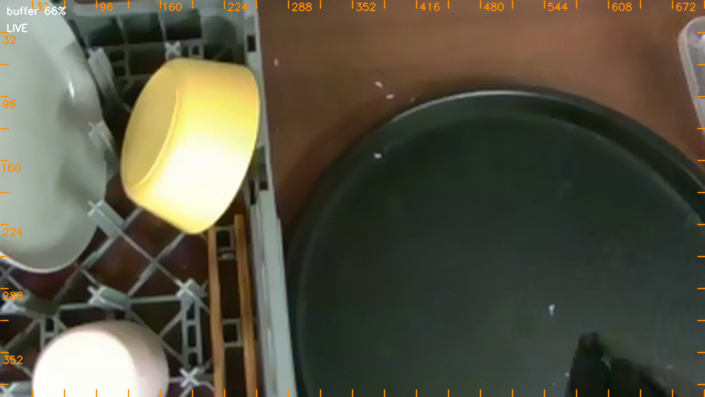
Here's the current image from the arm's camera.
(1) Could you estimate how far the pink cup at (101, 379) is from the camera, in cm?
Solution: 35.2 centimeters
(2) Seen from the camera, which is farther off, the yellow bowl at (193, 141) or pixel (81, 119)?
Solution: Pixel (81, 119)
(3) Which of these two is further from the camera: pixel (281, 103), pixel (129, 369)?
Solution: Pixel (281, 103)
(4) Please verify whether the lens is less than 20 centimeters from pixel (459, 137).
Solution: No
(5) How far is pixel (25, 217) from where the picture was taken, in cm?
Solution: 38.5 centimeters
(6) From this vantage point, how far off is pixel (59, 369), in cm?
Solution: 34.9 centimeters
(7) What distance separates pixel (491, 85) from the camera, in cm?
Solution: 54.0 centimeters
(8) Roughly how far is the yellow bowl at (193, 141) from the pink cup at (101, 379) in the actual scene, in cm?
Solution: 14.4 centimeters
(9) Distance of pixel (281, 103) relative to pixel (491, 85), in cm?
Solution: 17.0 centimeters
